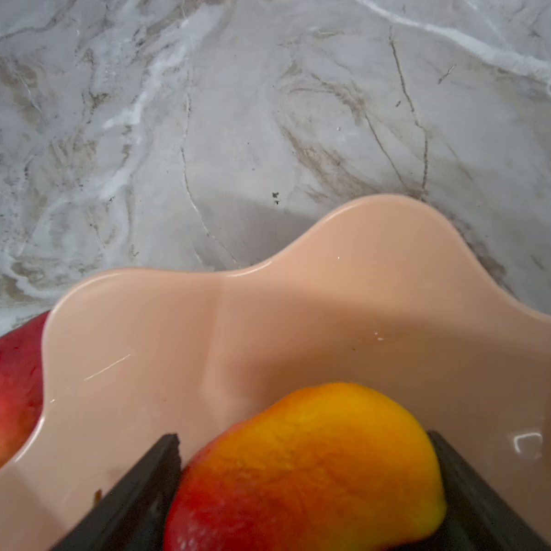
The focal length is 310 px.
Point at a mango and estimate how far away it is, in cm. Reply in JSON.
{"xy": [323, 475], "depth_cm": 7.2}
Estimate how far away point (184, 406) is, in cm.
12.3
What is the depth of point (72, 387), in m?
0.103
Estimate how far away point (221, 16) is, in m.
0.202
